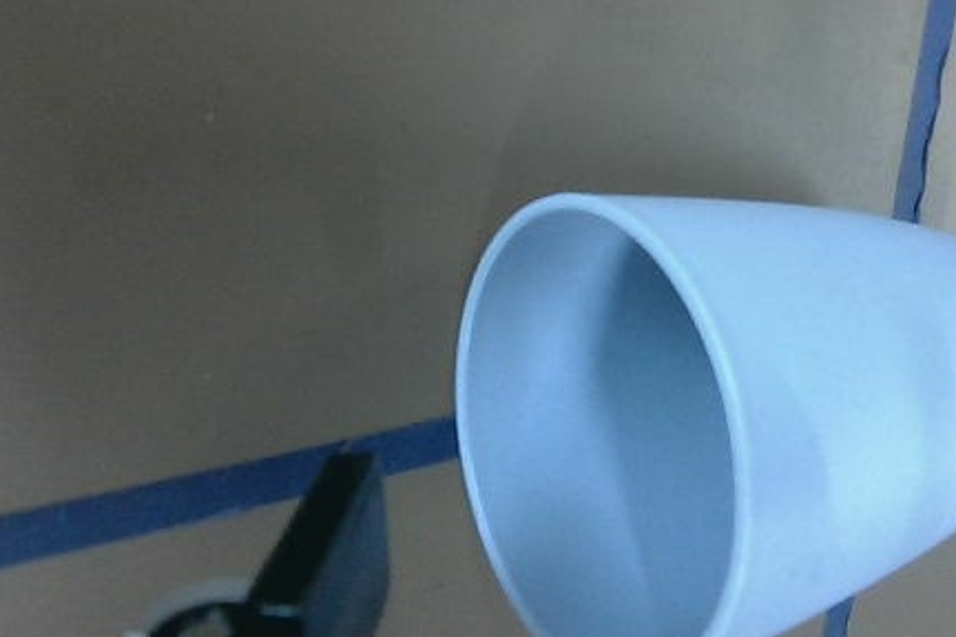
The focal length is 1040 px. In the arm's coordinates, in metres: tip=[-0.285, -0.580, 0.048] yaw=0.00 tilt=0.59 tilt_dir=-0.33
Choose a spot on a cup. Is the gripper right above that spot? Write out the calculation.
Cup: at (735, 405)
Spot straight below the gripper: (692, 475)
Offset right in the image ≈ -0.004 m
Offset up in the image ≈ 0.022 m
Image right, in the arm's axes = (cos(yaw), sin(yaw)) = (cos(0.00), sin(0.00)) = (1.000, 0.000)
Image up, in the arm's axes = (-sin(yaw), cos(yaw)) = (0.000, 1.000)
Move = offset right × image right + offset up × image up = -0.004 × (1.000, 0.000) + 0.022 × (0.000, 1.000) = (-0.004, 0.022) m
Goal = tip + move = (-0.285, -0.580) + (-0.004, 0.022) = (-0.289, -0.558) m
Length of the move = √((-0.004)² + 0.022²) = 0.022 m
Lined up (within 0.02 m)? 0.022 ≥ 0.02, so no
